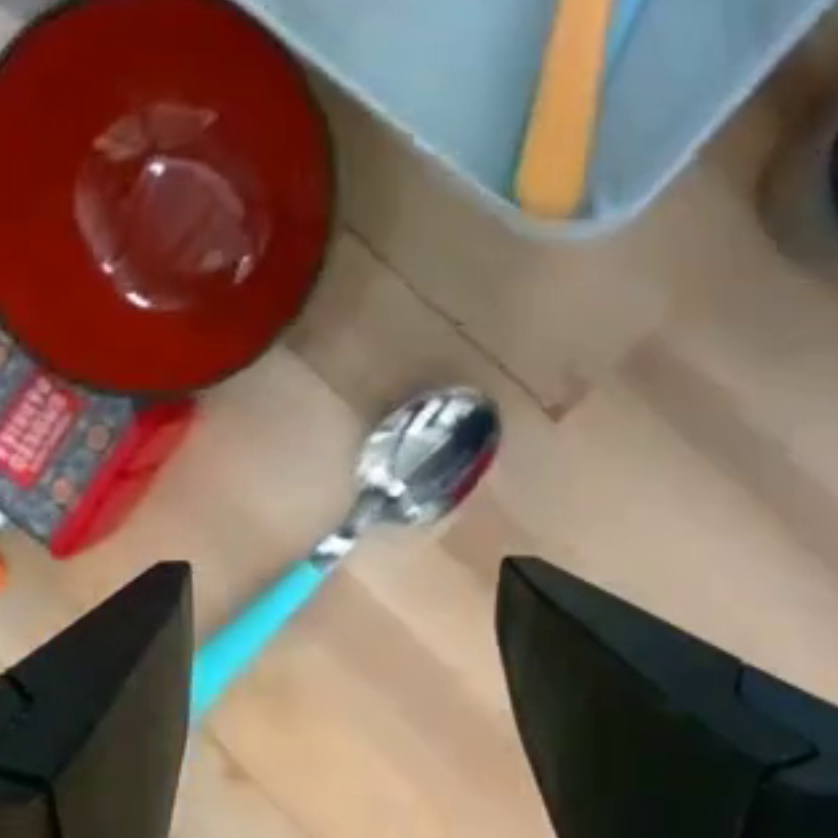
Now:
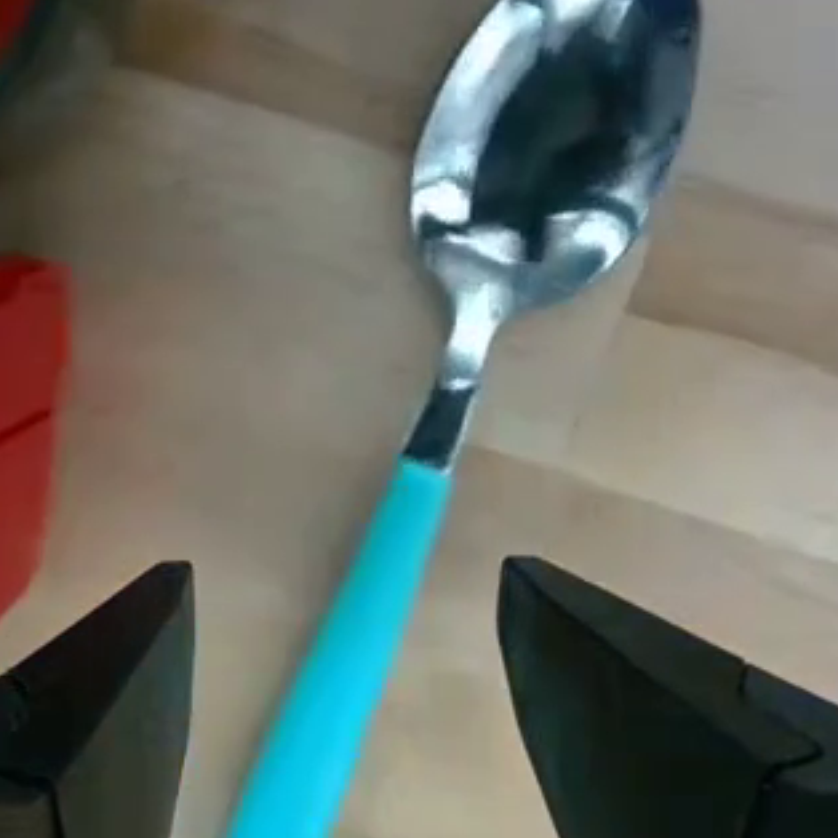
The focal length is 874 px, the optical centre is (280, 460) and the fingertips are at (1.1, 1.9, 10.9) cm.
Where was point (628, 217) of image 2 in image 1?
[432, 513]
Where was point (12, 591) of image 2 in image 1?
[110, 531]
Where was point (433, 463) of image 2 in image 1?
[320, 564]
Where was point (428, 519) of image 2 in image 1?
[305, 590]
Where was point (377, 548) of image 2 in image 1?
[277, 592]
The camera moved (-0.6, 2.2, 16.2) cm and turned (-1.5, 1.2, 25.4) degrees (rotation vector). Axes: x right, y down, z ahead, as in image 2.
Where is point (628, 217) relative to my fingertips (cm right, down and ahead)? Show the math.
Match in image 1: (432, 513)
Lens distortion: small
With the camera's turn undone = (432, 513) rotated by (1.5, -1.2, -25.4) degrees = (417, 425)
Shift in x = 417 - 628 = -211 px
Pixels from centre = 417 - 280 = 137 px
Depth = (focal length × move right - pixels from centre × move ahead) / shift = (874 × (-0.6) - 137 × 16.2) / (-211) = (-524.4 - 2219.4) / (-211) = -2743.8 / (-211) = 13.0 cm
Right of the camera = (x - centre x) × depth / focal length = (628 - 280) × 13.0 / 874 = 5.2 cm
Down from the camera = (y - centre y) × depth / focal length = (217 - 460) × 13.0 / 874 = -3.6 cm
Offset = (right, down, depth) - fingertips = (5.2, -3.6, 13.0) - (1.1, 1.9, 10.9) = (4.1, -5.5, 2.1) cm
Between the fingers? no
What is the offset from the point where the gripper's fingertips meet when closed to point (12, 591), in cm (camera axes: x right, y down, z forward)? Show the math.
Match in image 1: (110, 531)
Lens distortion: small
With the camera's turn undone = (110, 531) rotated by (1.5, -1.2, -25.4) degrees = (134, 579)
Shift in x = 134 - 12 = 122 px
Pixels from centre = 134 - 280 = -146 px
Depth = (focal length × move right - pixels from centre × move ahead) / shift = (874 × (-0.6) - (-146) × 16.2) / 122 = (-524.4 - (-2365.2)) / 122 = 1840.8 / 122 = 15.1 cm
Right of the camera = (x - centre x) × depth / focal length = (12 - 280) × 15.1 / 874 = -4.6 cm
Down from the camera = (y - centre y) × depth / focal length = (591 - 460) × 15.1 / 874 = 2.3 cm
Offset = (right, down, depth) - fingertips = (-4.6, 2.3, 15.1) - (1.1, 1.9, 10.9) = (-5.7, 0.4, 4.2) cm
Between the fingers? no
